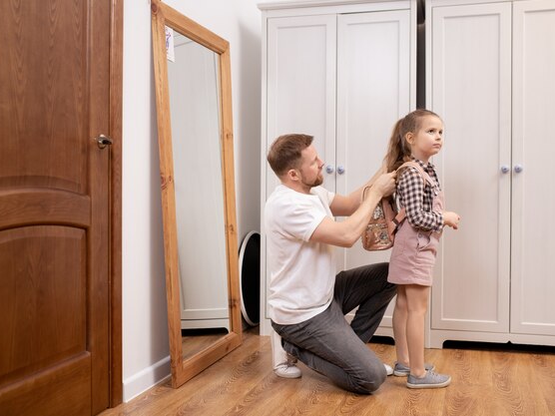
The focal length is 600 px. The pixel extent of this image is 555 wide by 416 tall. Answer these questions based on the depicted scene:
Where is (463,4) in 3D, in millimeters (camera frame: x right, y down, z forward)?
(938, -1027, 3045)

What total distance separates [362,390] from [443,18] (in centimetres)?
190

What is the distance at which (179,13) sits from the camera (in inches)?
104

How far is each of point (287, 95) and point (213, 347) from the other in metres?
1.41

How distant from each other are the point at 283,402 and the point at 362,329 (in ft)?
2.00

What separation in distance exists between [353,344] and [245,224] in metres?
1.34

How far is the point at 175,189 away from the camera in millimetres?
2569

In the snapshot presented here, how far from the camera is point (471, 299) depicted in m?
3.07

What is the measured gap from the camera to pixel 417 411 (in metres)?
2.13

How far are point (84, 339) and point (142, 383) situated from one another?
40 centimetres

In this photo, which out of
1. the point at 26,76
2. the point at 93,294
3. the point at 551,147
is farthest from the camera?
the point at 551,147

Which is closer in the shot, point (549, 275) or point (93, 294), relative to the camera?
point (93, 294)

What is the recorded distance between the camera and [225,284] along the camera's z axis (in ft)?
9.84

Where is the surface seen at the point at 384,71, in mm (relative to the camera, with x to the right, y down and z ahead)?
(563, -717, 3165)

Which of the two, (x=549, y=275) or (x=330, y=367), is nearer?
(x=330, y=367)

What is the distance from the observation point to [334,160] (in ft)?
10.5

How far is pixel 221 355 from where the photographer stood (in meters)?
2.85

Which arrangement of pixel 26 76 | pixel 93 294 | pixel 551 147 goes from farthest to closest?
1. pixel 551 147
2. pixel 93 294
3. pixel 26 76

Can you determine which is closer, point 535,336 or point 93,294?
point 93,294

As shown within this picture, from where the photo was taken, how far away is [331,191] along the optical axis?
10.6ft

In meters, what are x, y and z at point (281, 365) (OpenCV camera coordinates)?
(0.02, 0.67, 2.55)

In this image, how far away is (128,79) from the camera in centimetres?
231

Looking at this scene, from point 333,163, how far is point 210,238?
81cm
